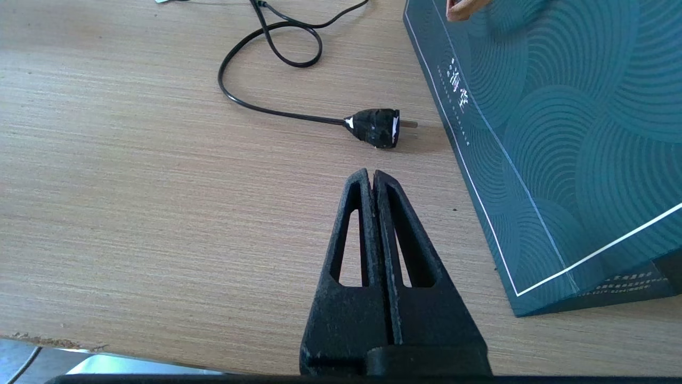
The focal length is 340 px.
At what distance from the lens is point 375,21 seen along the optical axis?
1.214 ft

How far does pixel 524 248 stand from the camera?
0.682ft

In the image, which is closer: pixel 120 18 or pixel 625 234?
pixel 625 234

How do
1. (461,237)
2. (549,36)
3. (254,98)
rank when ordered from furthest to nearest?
(254,98) → (461,237) → (549,36)

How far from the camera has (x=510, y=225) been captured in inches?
8.68

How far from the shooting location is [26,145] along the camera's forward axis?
27.2 centimetres

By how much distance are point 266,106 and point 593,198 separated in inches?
9.78

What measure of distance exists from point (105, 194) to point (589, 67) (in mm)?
309

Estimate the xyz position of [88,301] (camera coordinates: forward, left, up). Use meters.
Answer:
(0.216, 0.163, -0.069)

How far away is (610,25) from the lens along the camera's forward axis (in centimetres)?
13.7

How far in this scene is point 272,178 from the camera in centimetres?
26.7

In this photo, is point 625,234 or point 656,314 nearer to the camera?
point 625,234

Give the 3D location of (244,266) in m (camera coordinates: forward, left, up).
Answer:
(0.231, 0.066, -0.049)

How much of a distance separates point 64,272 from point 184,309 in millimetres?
87

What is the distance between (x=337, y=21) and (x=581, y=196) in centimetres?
30.4

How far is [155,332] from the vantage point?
0.685 ft

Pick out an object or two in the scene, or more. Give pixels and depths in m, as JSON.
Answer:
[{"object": "black plug", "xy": [373, 128], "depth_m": 0.270}]

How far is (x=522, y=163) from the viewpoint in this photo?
20.2 centimetres
